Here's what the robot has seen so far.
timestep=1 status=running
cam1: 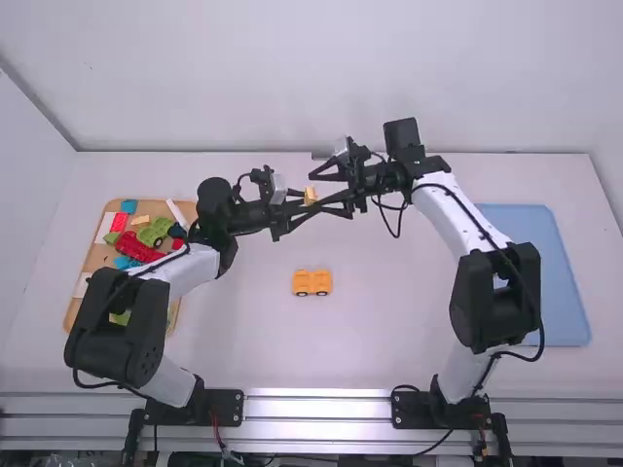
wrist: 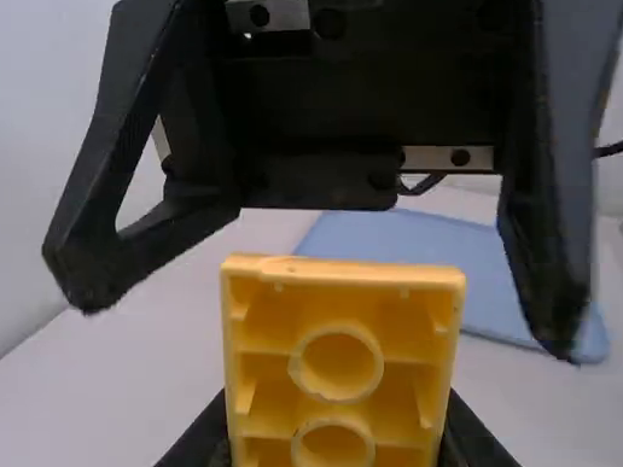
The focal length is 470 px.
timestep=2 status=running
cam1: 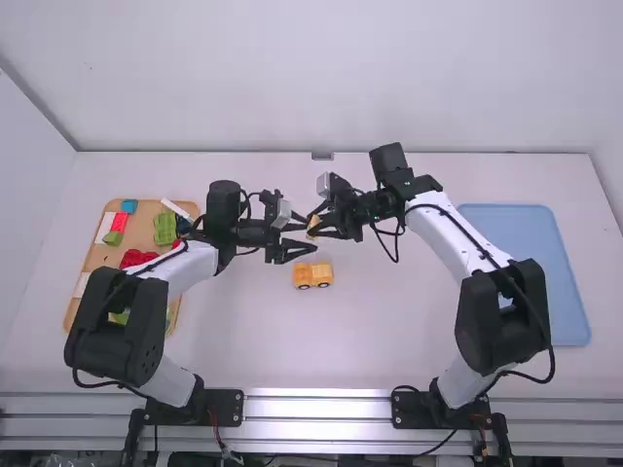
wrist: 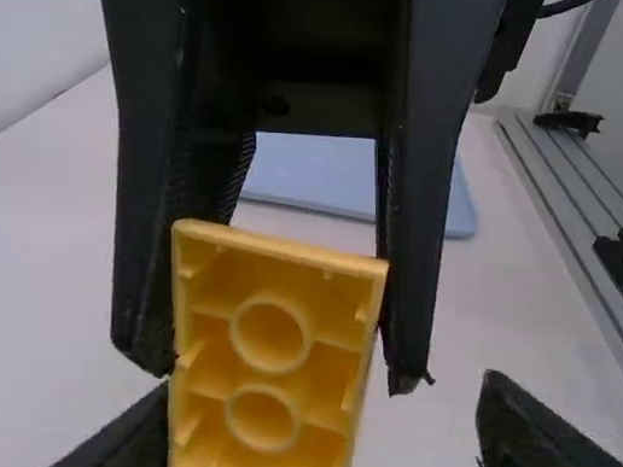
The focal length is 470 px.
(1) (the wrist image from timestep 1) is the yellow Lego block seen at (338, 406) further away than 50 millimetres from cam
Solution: Yes.
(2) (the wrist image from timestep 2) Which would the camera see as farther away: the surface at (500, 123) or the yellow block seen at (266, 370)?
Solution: The surface at (500, 123).
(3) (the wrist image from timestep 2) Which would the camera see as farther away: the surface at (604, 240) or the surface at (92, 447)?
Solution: The surface at (604, 240).
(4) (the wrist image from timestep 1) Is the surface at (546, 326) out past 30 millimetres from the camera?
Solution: Yes.
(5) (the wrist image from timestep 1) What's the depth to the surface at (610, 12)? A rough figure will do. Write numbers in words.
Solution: Eighty-four millimetres.
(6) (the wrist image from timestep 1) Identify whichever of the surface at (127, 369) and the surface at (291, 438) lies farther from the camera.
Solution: The surface at (127, 369).
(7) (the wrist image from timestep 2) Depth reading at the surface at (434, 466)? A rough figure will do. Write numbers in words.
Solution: Three hundred seven millimetres.
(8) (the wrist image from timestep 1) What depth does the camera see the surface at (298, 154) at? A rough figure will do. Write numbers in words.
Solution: One hundred forty-three millimetres.
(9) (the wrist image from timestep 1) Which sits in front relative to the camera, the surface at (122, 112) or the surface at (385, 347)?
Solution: The surface at (385, 347).
